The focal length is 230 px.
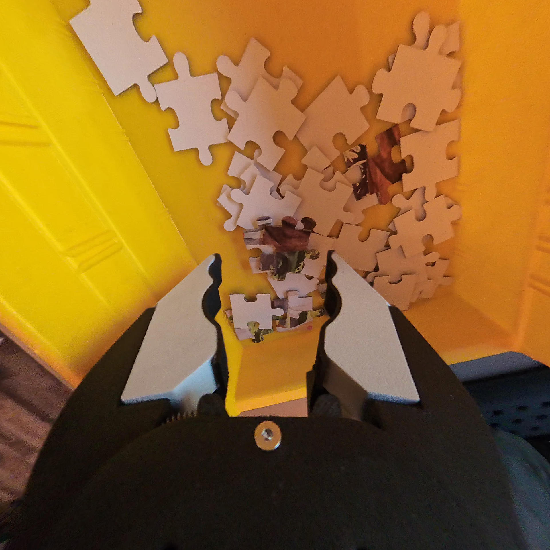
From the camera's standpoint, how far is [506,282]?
0.138 metres

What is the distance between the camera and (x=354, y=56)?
11.8 cm

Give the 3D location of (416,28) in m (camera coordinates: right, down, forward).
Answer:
(0.069, -0.121, 0.113)

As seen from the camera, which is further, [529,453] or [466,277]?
[529,453]

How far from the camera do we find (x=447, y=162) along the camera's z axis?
140mm

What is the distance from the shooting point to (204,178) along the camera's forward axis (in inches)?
5.67

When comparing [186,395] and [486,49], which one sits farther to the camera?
[486,49]

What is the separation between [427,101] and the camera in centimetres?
12.5

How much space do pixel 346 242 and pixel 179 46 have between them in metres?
0.142

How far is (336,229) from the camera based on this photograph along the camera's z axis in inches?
6.33

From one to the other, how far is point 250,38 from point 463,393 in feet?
0.557

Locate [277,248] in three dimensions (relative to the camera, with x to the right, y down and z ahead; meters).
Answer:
(0.001, -0.018, 0.157)

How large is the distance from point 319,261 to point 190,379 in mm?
123

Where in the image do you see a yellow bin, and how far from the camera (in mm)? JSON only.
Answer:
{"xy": [74, 184], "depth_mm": 97}

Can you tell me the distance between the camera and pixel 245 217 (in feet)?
0.497

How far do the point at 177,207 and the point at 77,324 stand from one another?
92 mm

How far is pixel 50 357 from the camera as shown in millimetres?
77

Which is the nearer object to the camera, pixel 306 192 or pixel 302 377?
pixel 306 192
